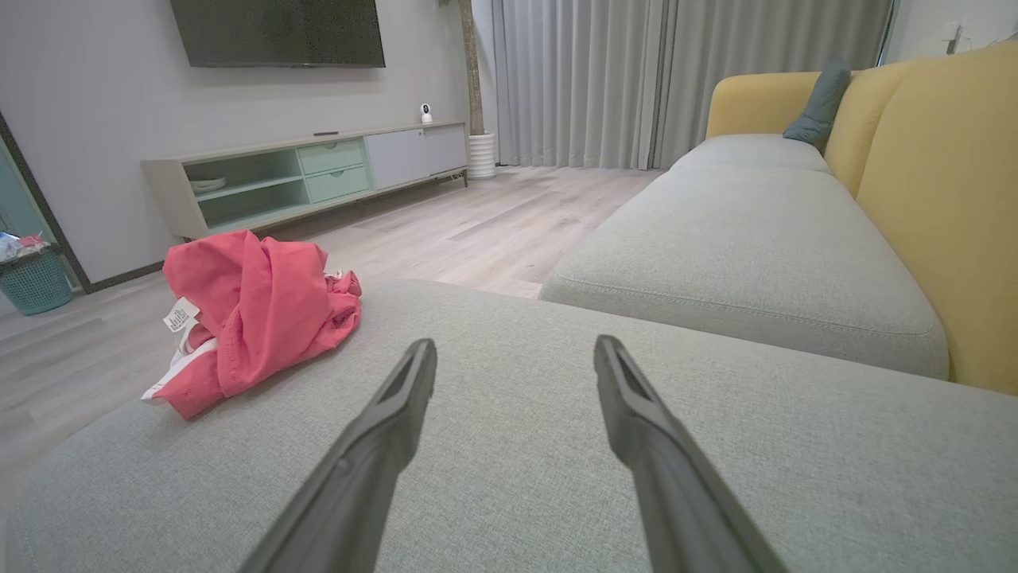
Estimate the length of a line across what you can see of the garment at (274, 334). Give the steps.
True size ≈ 17.6 cm
Edges: (167, 317), (337, 345)
Apparent size = √((337 − 167)² + (345 − 317)²) = 172 px
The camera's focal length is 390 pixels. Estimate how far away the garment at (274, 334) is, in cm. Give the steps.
Depth = focal length × true size ÷ apparent size = 390 × 17.6 ÷ 172 = 39.9 cm
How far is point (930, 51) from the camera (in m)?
1.600
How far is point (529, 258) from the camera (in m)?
1.702
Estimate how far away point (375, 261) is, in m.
1.784
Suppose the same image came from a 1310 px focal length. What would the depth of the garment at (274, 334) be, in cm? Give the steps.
Depth = focal length × true size ÷ apparent size = 1310 × 17.6 ÷ 172 = 134.0 cm
